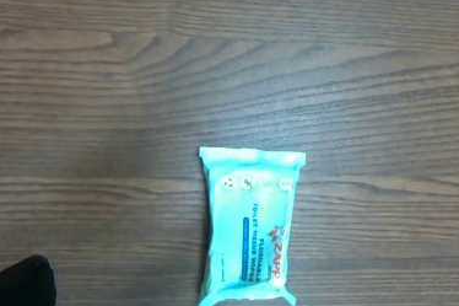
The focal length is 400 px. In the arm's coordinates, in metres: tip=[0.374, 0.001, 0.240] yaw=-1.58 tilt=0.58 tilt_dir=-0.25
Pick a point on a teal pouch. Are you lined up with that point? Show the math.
Teal pouch: at (249, 175)
Where the gripper would land: (211, 210)
Gap right in the picture ≈ 0.031 m
Gap up in the picture ≈ 0.028 m
Picture right, in the arm's axes = (cos(yaw), sin(yaw)) = (cos(-1.58), sin(-1.58)) = (-0.009, -1.000)
Picture up, in the arm's axes = (-sin(yaw), cos(yaw)) = (1.000, -0.009)
Move = gap right · picture right + gap up · picture up = 0.031 · (-0.009, -1.000) + 0.028 · (1.000, -0.009) = (0.028, -0.031) m
New position = tip + move = (0.374, 0.001) + (0.028, -0.031) = (0.402, -0.030) m
Distance to move = √(0.028² + (-0.031)²) = 0.042 m
Lined up (within 0.02 m)? 0.042 ≥ 0.02, so no
